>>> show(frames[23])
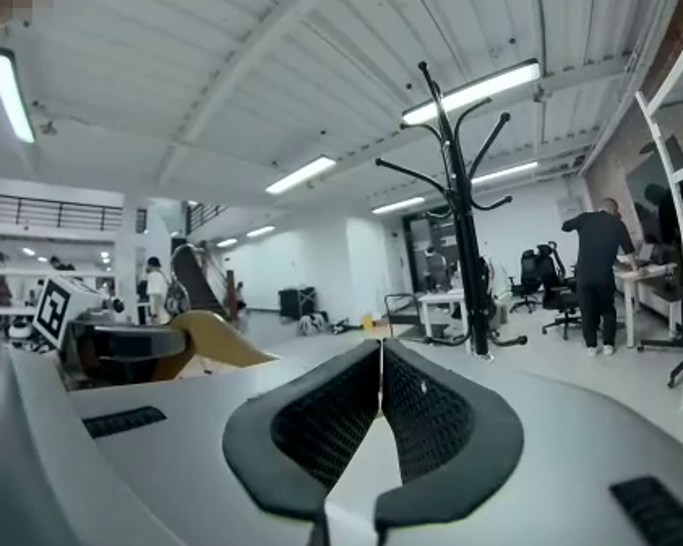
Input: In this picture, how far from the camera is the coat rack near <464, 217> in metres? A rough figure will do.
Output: 0.5 m
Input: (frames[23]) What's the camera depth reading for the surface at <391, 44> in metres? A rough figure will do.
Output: 1.3 m
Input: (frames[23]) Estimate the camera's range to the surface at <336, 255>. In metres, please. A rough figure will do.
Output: 4.9 m
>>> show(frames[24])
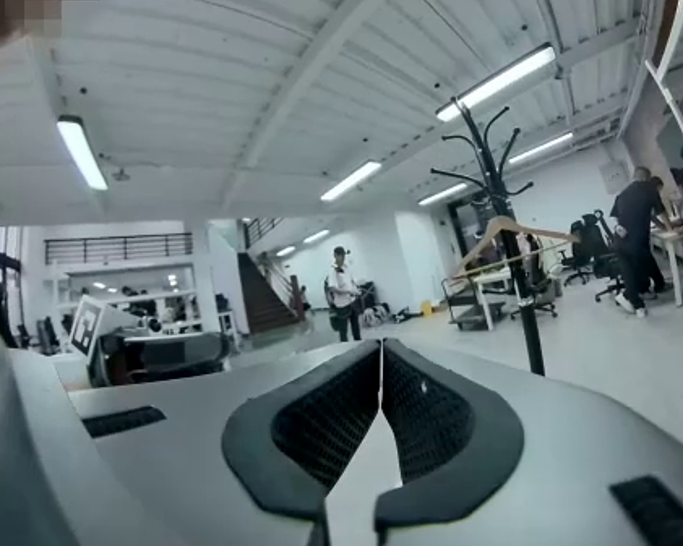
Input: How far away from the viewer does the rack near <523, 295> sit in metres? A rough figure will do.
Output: 0.7 m
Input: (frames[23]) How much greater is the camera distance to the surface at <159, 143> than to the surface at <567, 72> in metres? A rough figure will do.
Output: 1.1 m
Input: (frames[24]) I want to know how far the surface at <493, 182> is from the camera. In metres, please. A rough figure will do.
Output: 0.7 m
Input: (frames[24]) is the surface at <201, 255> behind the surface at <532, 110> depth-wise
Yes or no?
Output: Yes
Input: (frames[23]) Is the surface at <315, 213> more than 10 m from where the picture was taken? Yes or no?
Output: No
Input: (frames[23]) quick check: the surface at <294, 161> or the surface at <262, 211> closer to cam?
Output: The surface at <294, 161>
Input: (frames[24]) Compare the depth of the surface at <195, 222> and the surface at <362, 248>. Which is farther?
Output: The surface at <362, 248>
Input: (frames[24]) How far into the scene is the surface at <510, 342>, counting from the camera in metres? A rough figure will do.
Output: 2.4 m
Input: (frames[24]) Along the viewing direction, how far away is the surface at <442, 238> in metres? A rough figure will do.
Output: 5.2 m
